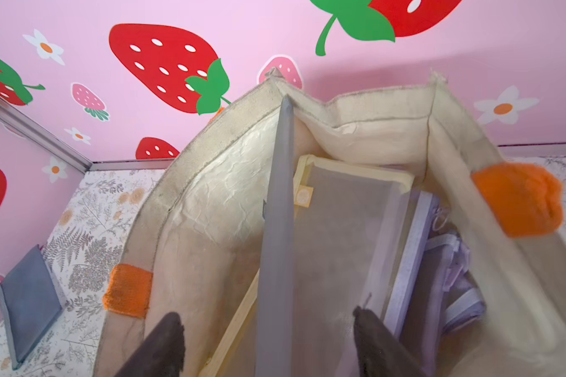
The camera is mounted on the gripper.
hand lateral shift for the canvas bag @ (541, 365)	Right: 6.1 inches.
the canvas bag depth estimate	6.2 inches.
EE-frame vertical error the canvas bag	Down: 3.0 inches.
